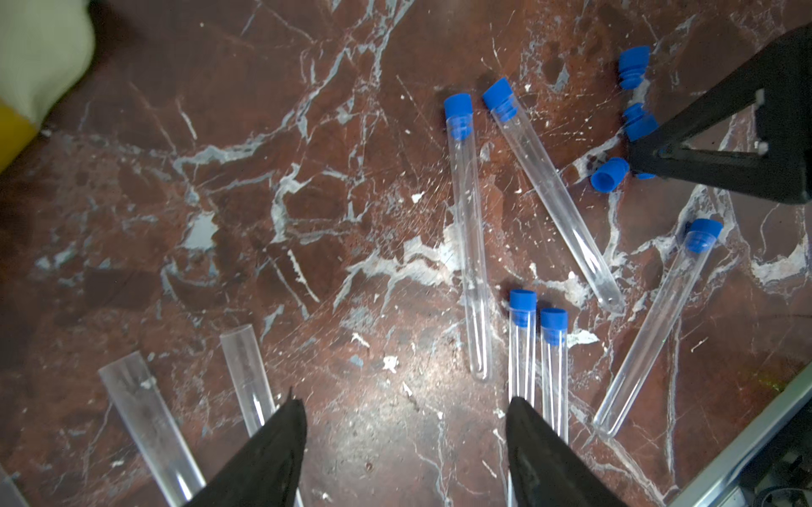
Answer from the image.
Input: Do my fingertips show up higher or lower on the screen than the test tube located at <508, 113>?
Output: lower
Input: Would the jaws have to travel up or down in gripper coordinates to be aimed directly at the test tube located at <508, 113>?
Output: up
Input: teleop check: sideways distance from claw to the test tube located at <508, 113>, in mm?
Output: 61 mm right
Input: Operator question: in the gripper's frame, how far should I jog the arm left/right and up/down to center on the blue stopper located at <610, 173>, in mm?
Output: 130 mm right; 49 mm up
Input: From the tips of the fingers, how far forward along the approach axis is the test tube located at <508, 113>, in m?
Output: 0.121 m
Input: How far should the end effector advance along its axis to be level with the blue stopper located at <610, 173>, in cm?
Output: 11.9 cm
